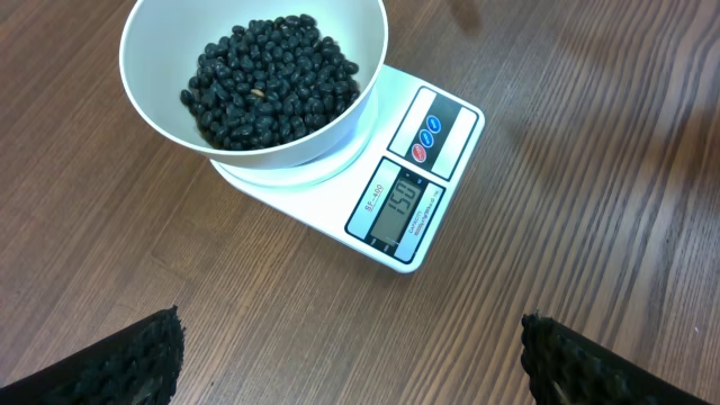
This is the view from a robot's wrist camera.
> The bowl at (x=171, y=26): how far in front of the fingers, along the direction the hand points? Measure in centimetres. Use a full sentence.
Along the gripper's pointing direction, the bowl at (x=171, y=26) lies ahead of the fingertips by 21.5 centimetres.
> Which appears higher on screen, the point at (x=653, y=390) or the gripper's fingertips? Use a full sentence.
The gripper's fingertips are higher in the image.
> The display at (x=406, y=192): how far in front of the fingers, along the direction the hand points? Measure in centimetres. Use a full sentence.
Along the gripper's pointing direction, the display at (x=406, y=192) lies ahead of the fingertips by 18.6 centimetres.
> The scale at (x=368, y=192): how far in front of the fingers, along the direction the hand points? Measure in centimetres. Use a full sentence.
Along the gripper's pointing direction, the scale at (x=368, y=192) lies ahead of the fingertips by 18.3 centimetres.
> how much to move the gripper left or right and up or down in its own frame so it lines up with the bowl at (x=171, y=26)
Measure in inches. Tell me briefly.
Shift 5.3 inches to the left and 2.8 inches up.
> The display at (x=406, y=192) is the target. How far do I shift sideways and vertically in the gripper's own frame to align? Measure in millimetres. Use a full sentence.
The gripper should go 35 millimetres to the right and 45 millimetres down.
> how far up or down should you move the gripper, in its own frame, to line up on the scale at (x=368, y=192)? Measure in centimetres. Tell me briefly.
It's 4.3 centimetres down.
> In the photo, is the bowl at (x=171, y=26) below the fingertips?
No.
